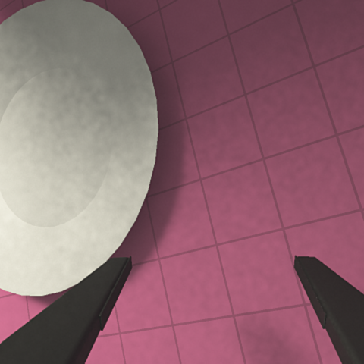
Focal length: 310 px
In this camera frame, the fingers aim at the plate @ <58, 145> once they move up.
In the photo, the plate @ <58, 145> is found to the left of the gripper.
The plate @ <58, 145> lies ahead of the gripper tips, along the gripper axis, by 0.122 m.
